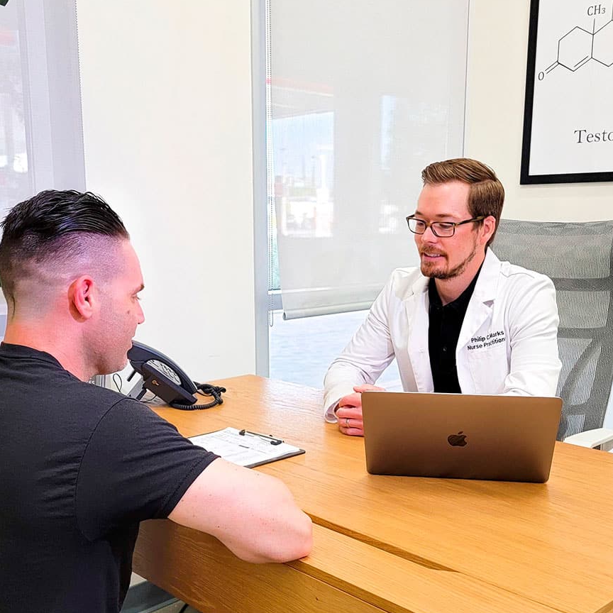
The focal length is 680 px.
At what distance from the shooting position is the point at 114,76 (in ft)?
7.30

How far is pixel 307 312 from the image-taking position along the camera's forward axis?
2.89 m

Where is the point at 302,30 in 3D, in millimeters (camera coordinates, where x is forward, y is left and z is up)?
(2728, 16, 1130)

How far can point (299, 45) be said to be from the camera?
8.94 ft

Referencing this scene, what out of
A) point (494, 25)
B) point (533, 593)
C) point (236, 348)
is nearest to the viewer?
point (533, 593)

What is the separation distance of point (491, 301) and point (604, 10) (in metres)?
1.87

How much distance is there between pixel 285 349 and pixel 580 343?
4.10 feet

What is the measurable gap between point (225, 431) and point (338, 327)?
5.50 ft

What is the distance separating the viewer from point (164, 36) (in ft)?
7.67

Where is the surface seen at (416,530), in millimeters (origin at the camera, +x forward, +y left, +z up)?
(1052, -167, -340)

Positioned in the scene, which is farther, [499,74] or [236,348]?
[499,74]

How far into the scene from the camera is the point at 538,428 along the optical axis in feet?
3.79

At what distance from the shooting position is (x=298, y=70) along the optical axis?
8.98 ft

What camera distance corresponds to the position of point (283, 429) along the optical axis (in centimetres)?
159

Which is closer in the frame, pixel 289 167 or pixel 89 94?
pixel 89 94

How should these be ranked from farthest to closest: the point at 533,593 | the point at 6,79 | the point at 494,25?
the point at 494,25 → the point at 6,79 → the point at 533,593

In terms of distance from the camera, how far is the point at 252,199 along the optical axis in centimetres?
267

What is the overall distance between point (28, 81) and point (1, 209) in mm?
396

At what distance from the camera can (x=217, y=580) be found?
1.12m

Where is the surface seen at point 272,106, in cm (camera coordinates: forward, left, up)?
(271, 14, 81)

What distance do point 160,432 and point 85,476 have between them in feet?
0.35

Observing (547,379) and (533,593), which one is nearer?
(533,593)

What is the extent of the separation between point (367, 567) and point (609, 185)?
255cm
